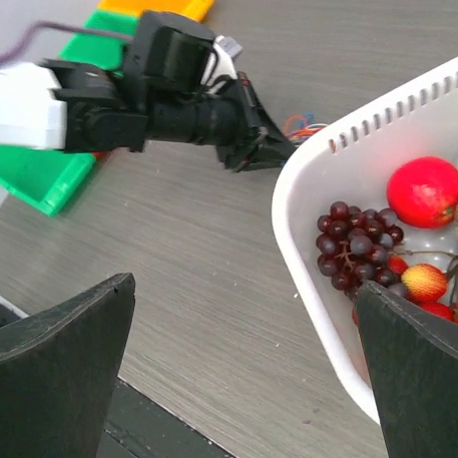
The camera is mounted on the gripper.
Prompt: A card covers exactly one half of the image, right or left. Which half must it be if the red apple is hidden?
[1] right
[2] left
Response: 1

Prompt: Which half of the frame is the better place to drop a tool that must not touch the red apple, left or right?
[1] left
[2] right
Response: 1

